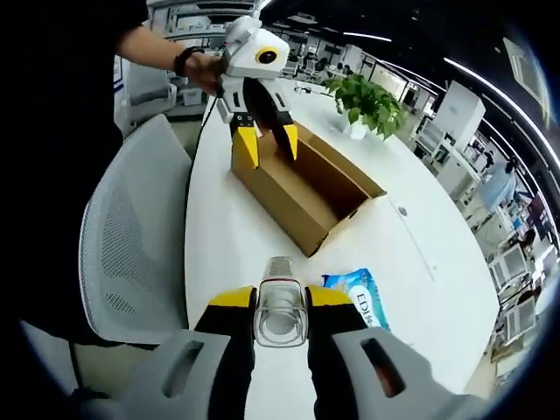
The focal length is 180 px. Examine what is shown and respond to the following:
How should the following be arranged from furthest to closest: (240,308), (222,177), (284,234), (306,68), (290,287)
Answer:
(306,68)
(222,177)
(284,234)
(290,287)
(240,308)

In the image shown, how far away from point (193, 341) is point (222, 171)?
1.425 ft

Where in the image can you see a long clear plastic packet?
(280, 311)

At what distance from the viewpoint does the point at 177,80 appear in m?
1.830

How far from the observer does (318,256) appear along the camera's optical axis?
1.117 feet

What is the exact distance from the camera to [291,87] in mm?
1229

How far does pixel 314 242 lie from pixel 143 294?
27.9 centimetres

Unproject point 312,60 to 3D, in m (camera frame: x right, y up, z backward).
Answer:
(1.045, 4.743, -4.535)

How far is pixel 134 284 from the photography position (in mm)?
172

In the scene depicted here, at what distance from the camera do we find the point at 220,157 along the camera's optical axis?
479mm

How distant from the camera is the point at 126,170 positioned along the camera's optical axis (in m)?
0.223

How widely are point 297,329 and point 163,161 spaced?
39.1cm

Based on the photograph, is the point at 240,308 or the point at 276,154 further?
the point at 276,154

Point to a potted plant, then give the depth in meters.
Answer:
(367, 101), 0.580 meters

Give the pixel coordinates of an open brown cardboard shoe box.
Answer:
[301, 197]

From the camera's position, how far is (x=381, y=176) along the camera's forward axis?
0.597 m

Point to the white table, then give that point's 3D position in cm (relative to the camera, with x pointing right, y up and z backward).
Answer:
[219, 253], at (-10.8, -8.2, -30.6)

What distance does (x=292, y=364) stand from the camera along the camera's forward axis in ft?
0.667

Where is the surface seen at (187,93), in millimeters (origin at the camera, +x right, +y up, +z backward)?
(-1283, 1573, -1957)

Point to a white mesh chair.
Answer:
(131,245)

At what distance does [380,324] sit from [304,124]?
0.756 m

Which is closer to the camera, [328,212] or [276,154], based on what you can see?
[328,212]
